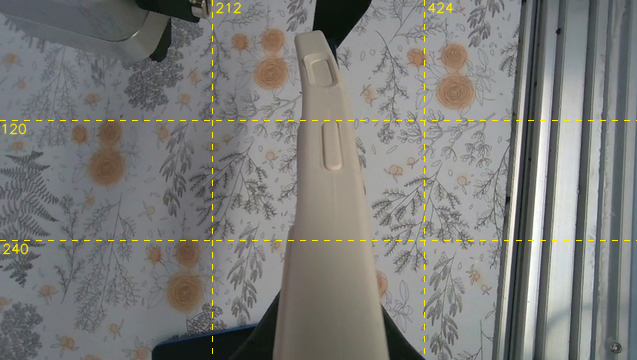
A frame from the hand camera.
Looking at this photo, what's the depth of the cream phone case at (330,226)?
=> 5.2 cm
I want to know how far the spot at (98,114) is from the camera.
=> 38.5 cm
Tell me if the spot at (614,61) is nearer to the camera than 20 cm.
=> no
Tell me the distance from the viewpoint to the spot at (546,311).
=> 30.7 cm
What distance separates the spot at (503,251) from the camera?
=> 32.0 cm
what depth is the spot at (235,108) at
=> 36.8 cm
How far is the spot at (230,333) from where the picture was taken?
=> 32.9 cm
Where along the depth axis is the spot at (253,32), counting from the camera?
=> 37.8 cm
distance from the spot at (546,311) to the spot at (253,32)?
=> 42.5 cm
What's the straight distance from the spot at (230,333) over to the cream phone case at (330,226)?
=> 32.7 cm
